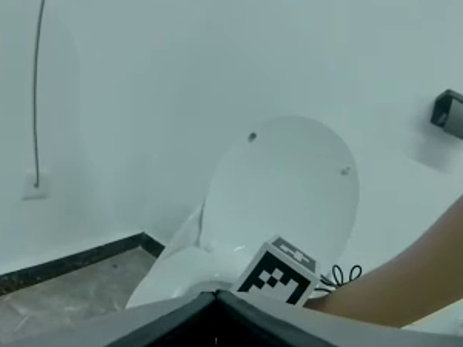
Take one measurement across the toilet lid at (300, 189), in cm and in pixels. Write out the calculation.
Real size ~ 36.7 cm
Endpoints: (211, 184), (357, 193)
Apparent size = sqrt((357 - 211)**2 + (193 - 184)**2) = 146 px
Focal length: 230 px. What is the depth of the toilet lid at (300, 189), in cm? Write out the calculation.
Depth = focal length * real size / apparent size = 230 * 36.7 / 146 = 57.8 cm
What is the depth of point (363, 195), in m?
0.744
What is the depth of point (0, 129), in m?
0.522
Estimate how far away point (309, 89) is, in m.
0.800
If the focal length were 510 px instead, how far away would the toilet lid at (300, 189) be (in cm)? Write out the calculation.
Depth = focal length * real size / apparent size = 510 * 36.7 / 146 = 128.2 cm
